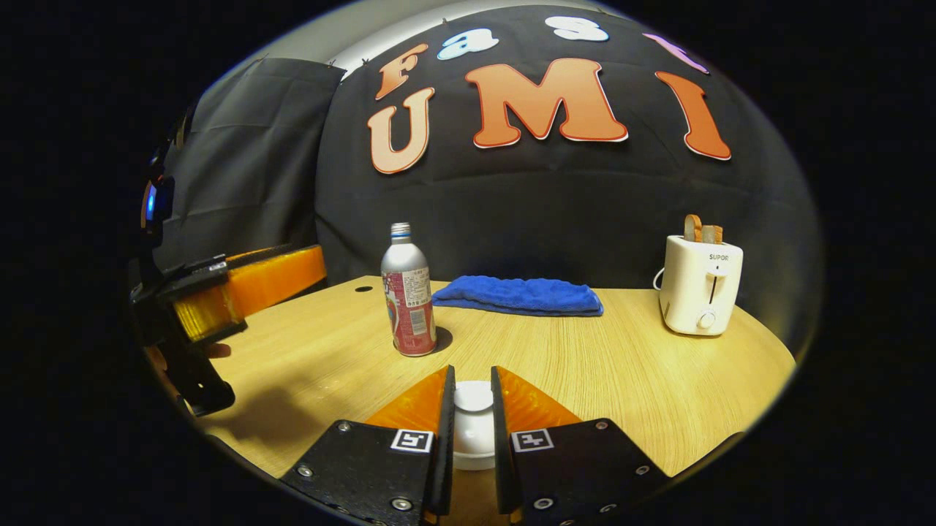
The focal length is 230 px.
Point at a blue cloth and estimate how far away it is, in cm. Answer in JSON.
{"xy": [515, 296], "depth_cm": 48.5}
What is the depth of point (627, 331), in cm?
31.8
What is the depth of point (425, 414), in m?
0.091
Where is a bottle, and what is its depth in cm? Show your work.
Position in the image: (404, 267)
Edges: (384, 293), (429, 285)
Apparent span = √((429 - 384)² + (293 - 285)²) = 46 px
Actual span ≈ 6.1 cm
Depth = focal length × actual span / apparent span = 230 × 6.1 / 46 = 30.5 cm
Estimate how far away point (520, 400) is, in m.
0.103
